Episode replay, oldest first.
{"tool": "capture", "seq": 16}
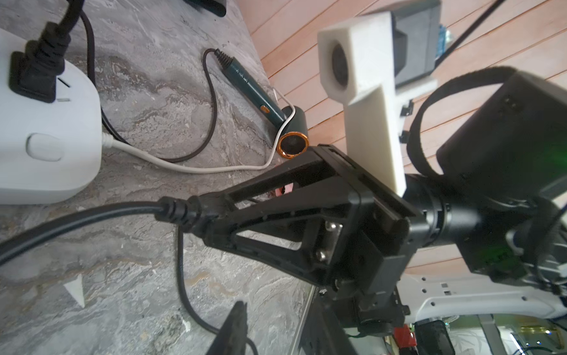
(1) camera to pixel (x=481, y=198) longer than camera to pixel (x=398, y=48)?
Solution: yes
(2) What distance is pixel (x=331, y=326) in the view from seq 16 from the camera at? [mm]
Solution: approximately 73 millimetres
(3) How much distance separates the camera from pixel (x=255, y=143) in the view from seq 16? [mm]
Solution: approximately 425 millimetres
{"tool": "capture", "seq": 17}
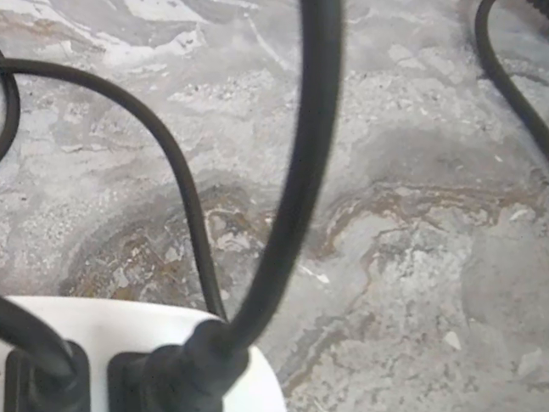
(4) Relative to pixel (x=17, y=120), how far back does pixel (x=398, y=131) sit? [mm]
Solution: approximately 78 millimetres
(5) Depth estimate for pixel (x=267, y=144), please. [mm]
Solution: approximately 228 millimetres
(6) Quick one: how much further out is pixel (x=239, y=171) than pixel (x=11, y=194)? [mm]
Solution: approximately 46 millimetres
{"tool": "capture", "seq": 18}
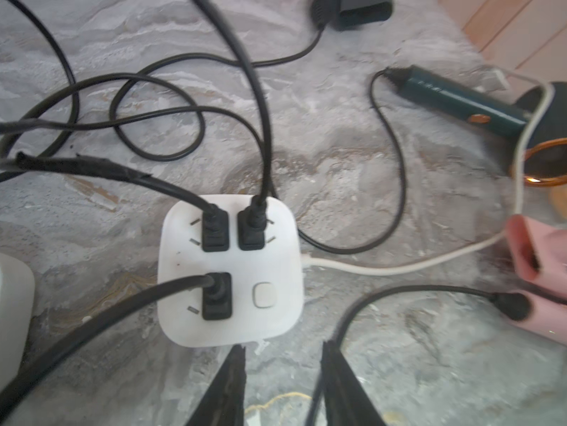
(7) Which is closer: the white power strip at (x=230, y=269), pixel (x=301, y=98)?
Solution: the white power strip at (x=230, y=269)
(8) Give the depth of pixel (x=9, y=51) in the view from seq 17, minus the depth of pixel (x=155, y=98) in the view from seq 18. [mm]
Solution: -32 millimetres
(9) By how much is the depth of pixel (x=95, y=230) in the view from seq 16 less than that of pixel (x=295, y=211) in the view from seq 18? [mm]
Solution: 61 millimetres
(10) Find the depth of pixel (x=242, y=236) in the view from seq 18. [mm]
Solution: approximately 160 millimetres
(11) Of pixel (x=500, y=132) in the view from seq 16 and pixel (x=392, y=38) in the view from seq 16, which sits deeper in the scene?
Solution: pixel (x=500, y=132) in the view from seq 16
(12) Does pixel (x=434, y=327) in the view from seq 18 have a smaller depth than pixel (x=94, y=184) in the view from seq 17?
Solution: no
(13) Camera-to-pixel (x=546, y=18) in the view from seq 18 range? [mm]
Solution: approximately 372 millimetres
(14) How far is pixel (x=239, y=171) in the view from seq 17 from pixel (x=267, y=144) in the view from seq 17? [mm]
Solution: approximately 18 millimetres
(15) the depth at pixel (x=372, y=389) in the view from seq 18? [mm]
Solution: approximately 183 millimetres
